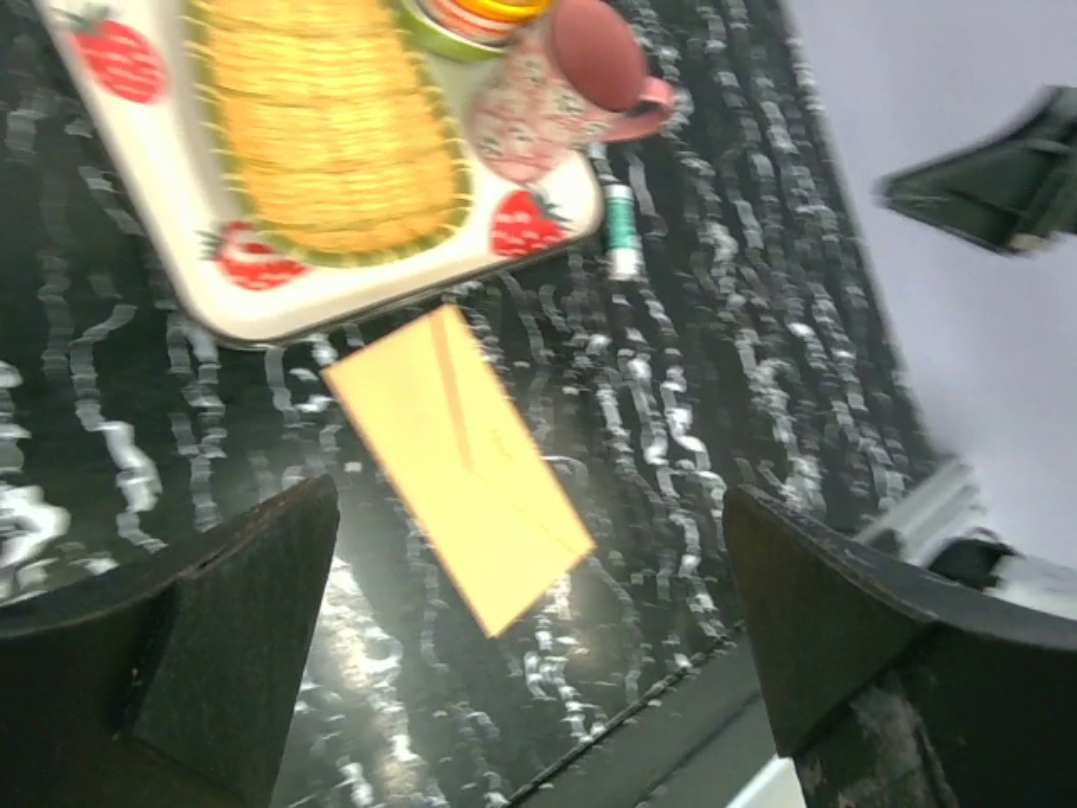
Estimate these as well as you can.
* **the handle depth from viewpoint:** 493 millimeters.
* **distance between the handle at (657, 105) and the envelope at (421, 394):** 281 millimeters.
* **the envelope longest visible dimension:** 221 millimeters.
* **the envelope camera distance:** 464 millimeters.
